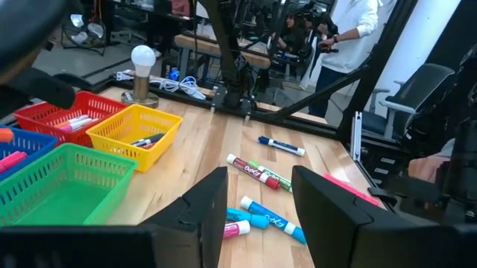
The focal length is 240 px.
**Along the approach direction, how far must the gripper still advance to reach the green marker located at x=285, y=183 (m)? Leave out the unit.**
0.314

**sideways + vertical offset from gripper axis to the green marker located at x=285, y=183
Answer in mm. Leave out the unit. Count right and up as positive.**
[77, -191]

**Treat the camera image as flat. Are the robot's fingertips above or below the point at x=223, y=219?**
above

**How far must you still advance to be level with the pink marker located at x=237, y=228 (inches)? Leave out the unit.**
7.1

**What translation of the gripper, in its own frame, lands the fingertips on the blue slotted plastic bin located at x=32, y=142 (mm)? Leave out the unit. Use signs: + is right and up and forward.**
[-317, -73, 230]

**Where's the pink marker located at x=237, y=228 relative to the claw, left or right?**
left

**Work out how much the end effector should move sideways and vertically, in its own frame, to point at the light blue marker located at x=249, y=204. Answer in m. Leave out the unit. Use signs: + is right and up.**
[0.004, -0.183]

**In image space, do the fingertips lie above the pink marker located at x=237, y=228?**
yes

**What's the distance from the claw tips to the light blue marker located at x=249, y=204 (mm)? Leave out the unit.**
297

